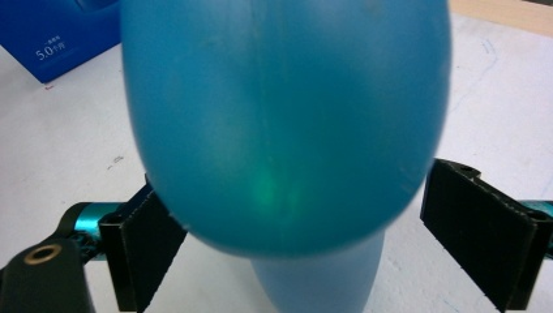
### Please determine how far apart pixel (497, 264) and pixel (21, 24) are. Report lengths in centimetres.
approximately 44.1 cm

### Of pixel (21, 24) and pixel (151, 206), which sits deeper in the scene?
pixel (21, 24)

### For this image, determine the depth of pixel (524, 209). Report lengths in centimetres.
approximately 6.5 cm

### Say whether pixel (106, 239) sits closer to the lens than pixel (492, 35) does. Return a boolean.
true

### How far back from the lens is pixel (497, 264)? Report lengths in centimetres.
approximately 6.9 cm

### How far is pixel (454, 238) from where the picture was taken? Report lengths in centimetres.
approximately 8.4 cm

